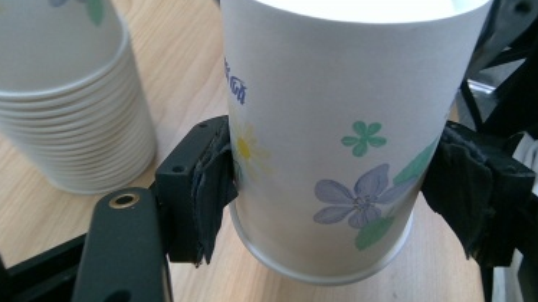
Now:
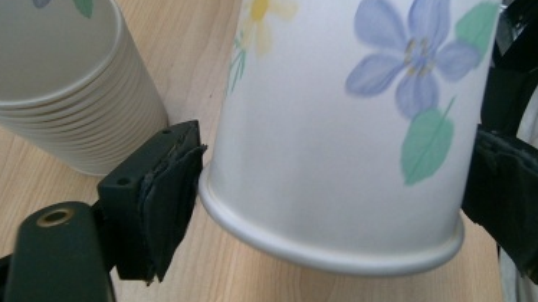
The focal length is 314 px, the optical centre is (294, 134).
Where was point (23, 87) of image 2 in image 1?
[22, 78]
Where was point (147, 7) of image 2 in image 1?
[155, 45]
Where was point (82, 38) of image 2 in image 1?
[88, 42]
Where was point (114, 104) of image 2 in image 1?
[105, 113]
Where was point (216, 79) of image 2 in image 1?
[210, 113]
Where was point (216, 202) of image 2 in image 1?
moved
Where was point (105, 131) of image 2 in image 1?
[92, 140]
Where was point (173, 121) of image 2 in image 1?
[161, 147]
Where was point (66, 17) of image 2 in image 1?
[77, 20]
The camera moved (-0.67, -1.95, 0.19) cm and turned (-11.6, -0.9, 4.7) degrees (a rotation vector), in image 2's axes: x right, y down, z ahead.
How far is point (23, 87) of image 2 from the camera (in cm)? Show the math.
Same point in image 1: (22, 78)
Lens distortion: small
With the camera's turn undone = (22, 78) rotated by (11.6, 0.9, -4.7) degrees = (11, 34)
Shift in y = 34 − 87 = -53 px
Pixels from centre = 34 − 134 = -100 px
Depth = (focal length × move down − pixels from centre × move ahead) / shift = (314 × (-1.95) − (-100) × 0.19) / (-53) = (-612.3 − (-19)) / (-53) = -593.3 / (-53) = 11.2 cm
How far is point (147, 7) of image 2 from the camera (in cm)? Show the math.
Same point in image 1: (155, 45)
Lens distortion: small
With the camera's turn undone = (155, 45) rotated by (11.6, 0.9, -4.7) degrees = (140, -15)
Shift in y = -15 − 7 = -22 px
Pixels from centre = -15 − 134 = -149 px
Depth = (focal length × move down − pixels from centre × move ahead) / shift = (314 × (-1.95) − (-149) × 0.19) / (-22) = (-612.3 − (-28.31)) / (-22) = -583.99 / (-22) = 26.5 cm
